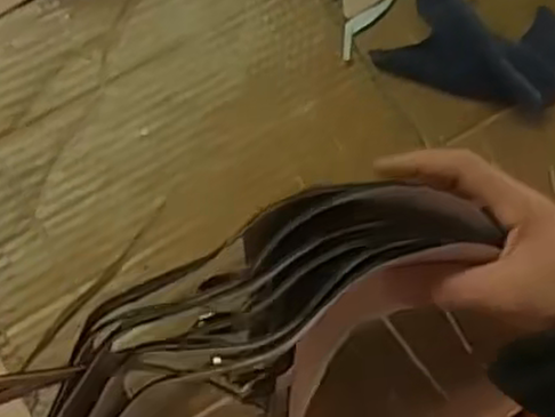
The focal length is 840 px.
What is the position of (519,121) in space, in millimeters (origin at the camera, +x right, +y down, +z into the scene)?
(159, -57, 548)

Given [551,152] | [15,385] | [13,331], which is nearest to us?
[15,385]

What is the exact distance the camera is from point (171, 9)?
573mm

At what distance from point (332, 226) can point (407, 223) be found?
0.037 meters

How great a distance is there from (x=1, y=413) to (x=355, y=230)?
0.228 meters

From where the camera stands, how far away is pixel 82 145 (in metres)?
0.537

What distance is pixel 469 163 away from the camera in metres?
0.423

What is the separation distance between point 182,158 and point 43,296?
12.0 centimetres

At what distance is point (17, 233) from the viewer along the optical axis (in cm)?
51.7

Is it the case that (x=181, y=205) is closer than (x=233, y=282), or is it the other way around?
(x=233, y=282)

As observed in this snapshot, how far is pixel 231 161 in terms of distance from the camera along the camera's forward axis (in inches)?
21.22

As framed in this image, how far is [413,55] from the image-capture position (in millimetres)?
563

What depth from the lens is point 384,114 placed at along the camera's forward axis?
21.93 inches

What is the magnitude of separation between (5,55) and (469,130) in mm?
308

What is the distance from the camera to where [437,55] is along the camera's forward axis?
1.827 ft

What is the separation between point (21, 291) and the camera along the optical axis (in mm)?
505

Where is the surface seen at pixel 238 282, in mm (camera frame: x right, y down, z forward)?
(-19, 36, 410)

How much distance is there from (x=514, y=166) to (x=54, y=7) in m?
0.324

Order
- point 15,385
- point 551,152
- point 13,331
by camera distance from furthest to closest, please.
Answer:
point 551,152 → point 13,331 → point 15,385

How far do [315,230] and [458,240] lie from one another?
0.231 feet

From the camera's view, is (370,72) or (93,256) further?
(370,72)

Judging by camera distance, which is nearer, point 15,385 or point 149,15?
point 15,385

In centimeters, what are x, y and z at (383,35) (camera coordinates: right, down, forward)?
(7.2, -11.8, 57.0)
